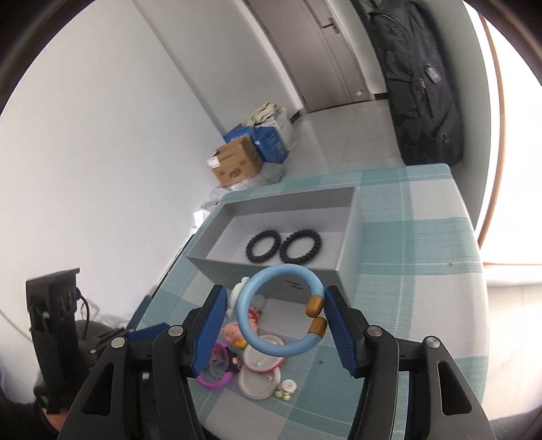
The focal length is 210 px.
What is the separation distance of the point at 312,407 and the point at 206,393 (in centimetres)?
11.0

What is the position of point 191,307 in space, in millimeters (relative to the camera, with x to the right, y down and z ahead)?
(-116, 99, 258)

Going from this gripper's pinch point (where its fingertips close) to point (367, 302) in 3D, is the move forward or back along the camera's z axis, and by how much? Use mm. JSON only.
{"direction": "forward", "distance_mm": 37}

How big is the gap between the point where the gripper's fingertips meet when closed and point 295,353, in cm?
4.3

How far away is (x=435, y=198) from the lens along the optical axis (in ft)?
0.650

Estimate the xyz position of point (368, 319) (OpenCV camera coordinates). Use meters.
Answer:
(0.078, 0.071, 0.155)

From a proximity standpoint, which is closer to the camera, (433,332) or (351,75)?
(433,332)

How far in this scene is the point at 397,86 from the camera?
0.289m

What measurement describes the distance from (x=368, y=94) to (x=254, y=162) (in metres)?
1.738

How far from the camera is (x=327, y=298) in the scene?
10.8 cm

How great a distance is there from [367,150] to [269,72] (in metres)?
1.552

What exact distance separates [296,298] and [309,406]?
0.334 ft

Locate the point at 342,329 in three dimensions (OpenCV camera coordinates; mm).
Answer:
(29, 40, 80)

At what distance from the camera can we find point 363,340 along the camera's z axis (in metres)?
0.068

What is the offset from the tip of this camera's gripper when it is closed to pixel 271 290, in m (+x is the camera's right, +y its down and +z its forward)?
(-0.005, 0.017, 0.070)

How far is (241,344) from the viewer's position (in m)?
0.183

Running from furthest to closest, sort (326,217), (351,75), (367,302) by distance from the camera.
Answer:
(351,75) → (326,217) → (367,302)

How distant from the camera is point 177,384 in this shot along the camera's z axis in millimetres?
47

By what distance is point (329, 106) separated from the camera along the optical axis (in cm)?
211.3

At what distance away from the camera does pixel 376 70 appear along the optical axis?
4.973ft

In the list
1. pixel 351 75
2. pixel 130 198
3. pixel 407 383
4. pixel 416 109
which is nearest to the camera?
pixel 407 383

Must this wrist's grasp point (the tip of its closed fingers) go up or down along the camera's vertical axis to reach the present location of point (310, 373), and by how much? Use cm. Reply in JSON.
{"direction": "down", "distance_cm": 7.7}

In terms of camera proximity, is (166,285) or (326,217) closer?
(326,217)

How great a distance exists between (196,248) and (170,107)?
1.206 meters

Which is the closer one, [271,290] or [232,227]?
[271,290]

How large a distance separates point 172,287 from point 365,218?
0.309 metres

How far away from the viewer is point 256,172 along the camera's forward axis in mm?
1216
